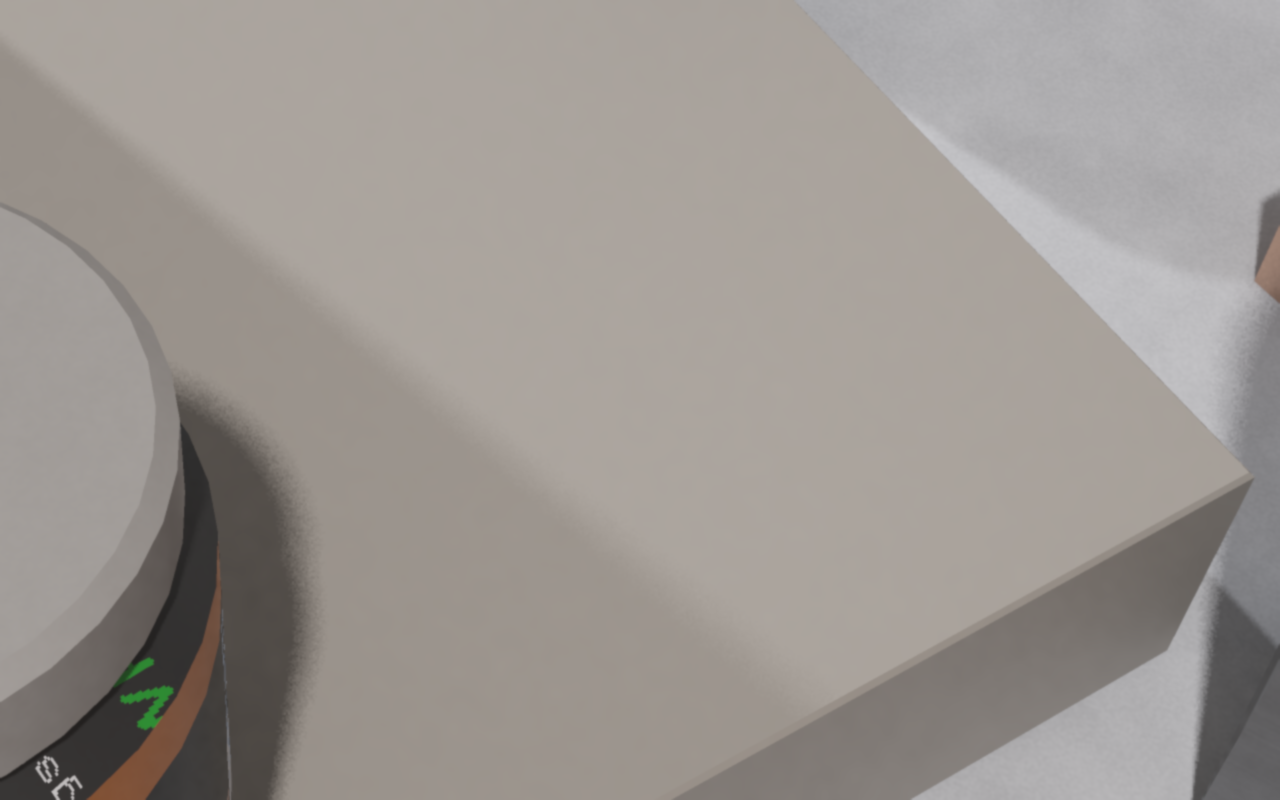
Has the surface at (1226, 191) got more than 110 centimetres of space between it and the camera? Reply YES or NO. NO.
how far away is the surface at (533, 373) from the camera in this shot Estimated at 35.5 centimetres.
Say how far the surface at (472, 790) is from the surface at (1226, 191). Close to 22.2 centimetres.
